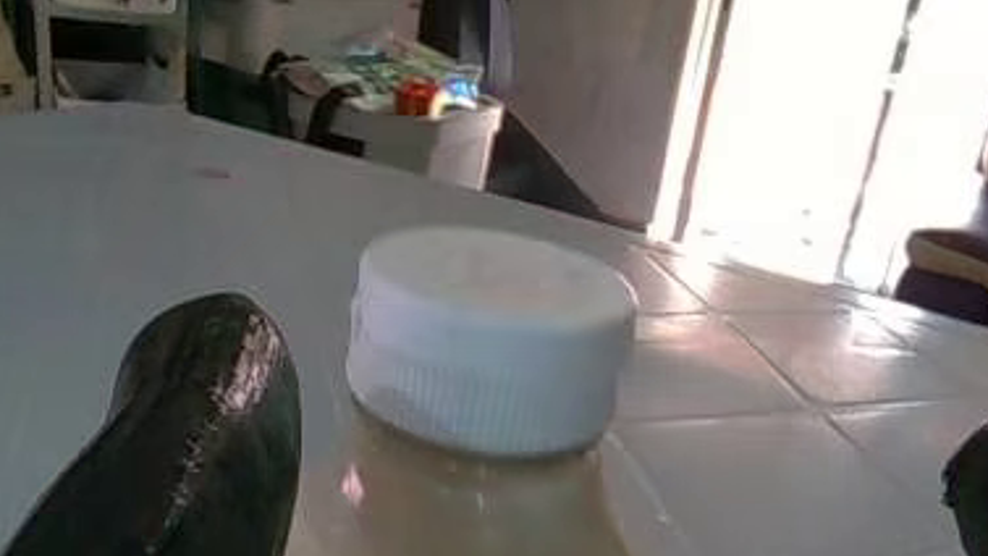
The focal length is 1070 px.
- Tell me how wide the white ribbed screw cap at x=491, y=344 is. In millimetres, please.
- 37 millimetres
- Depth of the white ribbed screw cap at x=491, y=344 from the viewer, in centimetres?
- 13.8 centimetres
